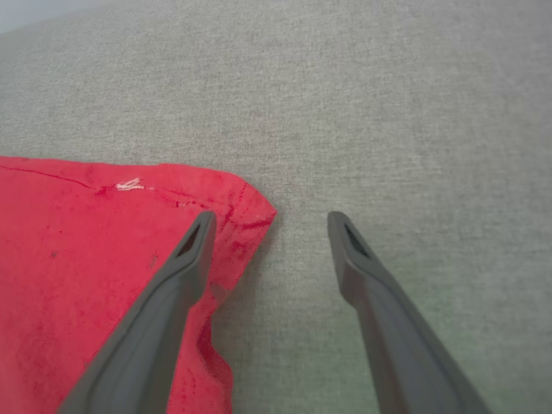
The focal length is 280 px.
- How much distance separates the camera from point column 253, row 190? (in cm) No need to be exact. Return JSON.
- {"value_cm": 14}
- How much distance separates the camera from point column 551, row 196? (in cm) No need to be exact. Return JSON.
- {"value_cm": 12}
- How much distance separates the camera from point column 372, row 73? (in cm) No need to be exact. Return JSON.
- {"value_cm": 16}
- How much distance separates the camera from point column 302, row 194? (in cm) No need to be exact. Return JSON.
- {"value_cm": 14}
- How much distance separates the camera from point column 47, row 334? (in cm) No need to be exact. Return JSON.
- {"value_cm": 13}
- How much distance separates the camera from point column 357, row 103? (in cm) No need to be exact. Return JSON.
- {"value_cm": 15}
